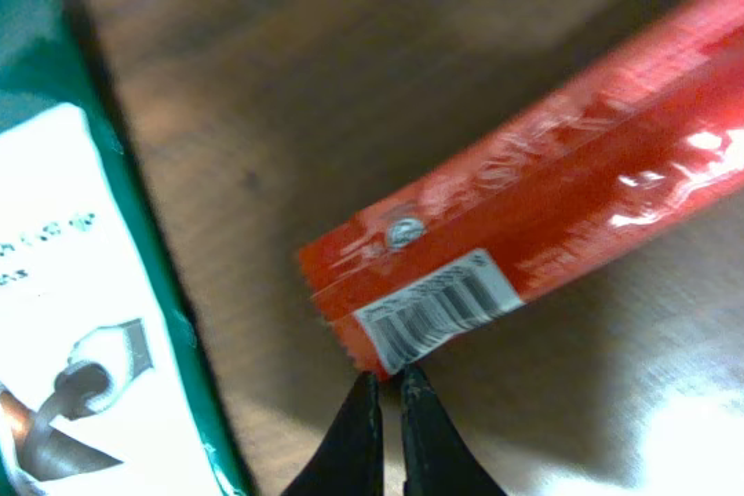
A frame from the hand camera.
### In the wrist-mounted camera's frame, is an up or a down shift needed to point at the packet at pixel column 695, row 110?
up

### Does reaching the packet at pixel column 695, row 110 mean moving the hand left or right?
right

